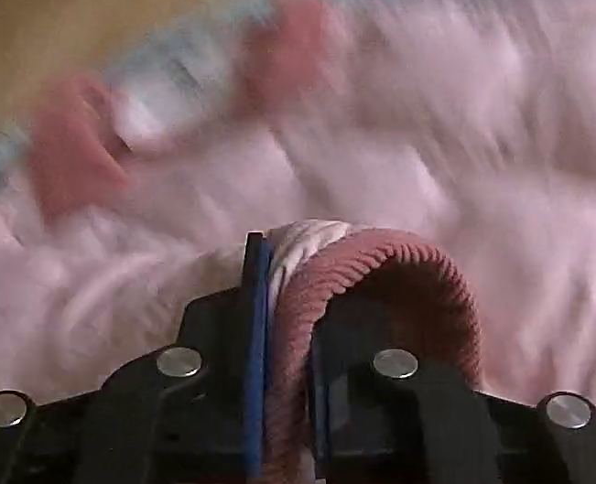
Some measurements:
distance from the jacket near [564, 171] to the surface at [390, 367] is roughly 12.9 cm
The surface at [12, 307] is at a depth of 25.7 cm.
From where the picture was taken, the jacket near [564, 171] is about 17.8 cm away.
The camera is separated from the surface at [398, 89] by 22.3 cm.
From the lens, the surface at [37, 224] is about 34.7 cm away.
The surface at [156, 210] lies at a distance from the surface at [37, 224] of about 13.7 cm.
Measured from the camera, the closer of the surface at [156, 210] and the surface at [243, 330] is the surface at [243, 330].
